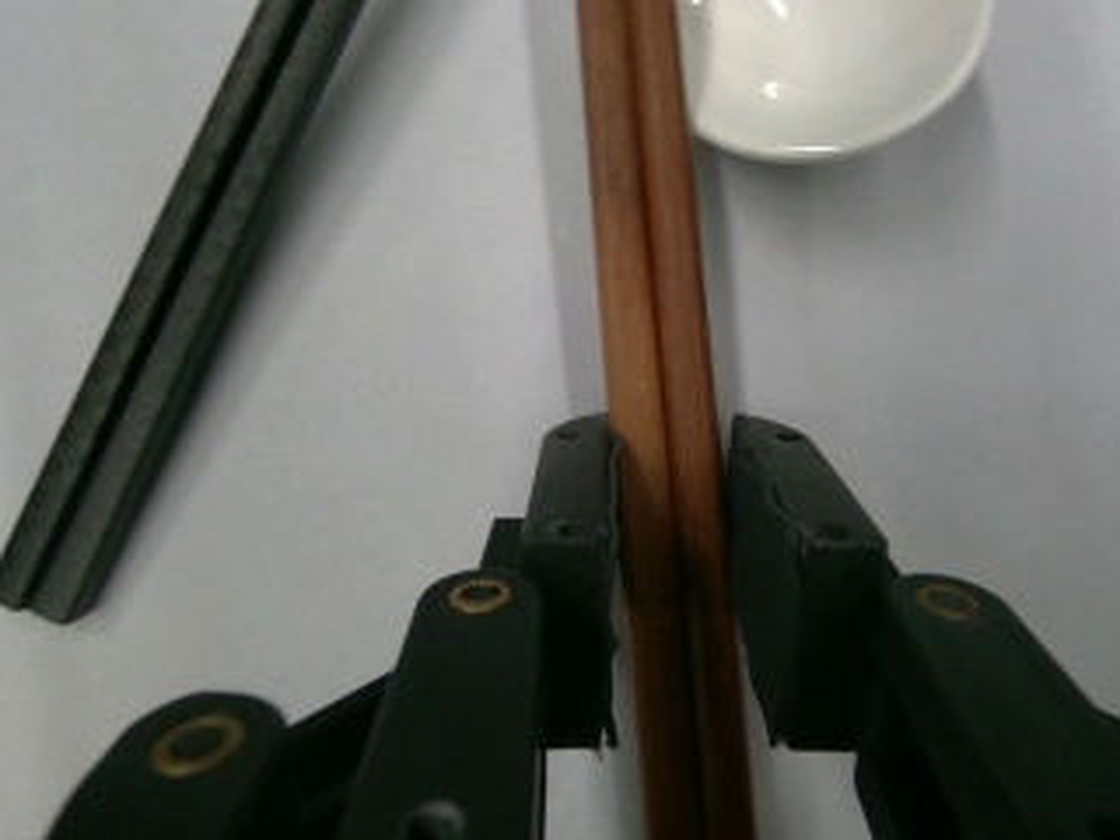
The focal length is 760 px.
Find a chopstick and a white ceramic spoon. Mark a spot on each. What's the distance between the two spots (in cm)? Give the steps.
Chopstick: at (96, 477), depth ≈ 10.5 cm
White ceramic spoon: at (820, 75), depth ≈ 9.5 cm
Gap across the image ≈ 11.0 cm
Depth gap = 10.5 - 9.5 = 1.0 cm
Total distance = √(gap across the image² + depth gap²) = √(11.0² + 1.0²) = 11.0 cm
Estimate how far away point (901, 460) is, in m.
0.109
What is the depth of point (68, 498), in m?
0.104
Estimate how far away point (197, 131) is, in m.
0.114
